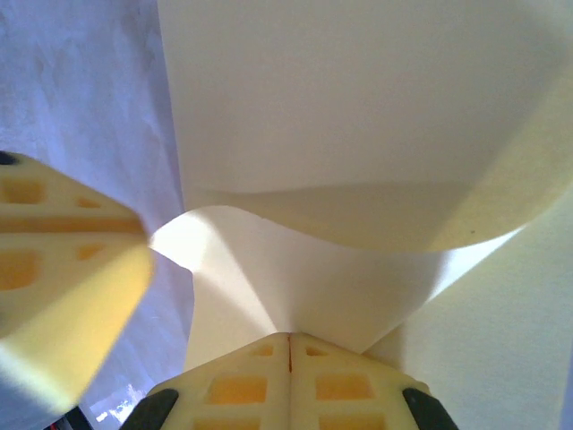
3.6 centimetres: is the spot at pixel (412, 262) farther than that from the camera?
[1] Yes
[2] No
1
